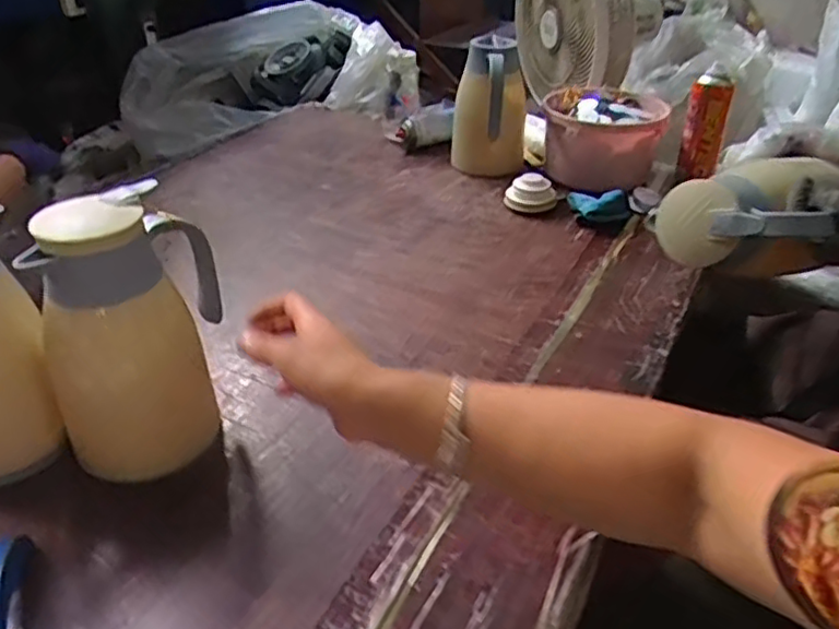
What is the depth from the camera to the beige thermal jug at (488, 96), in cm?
123.3
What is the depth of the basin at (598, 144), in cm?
121.3
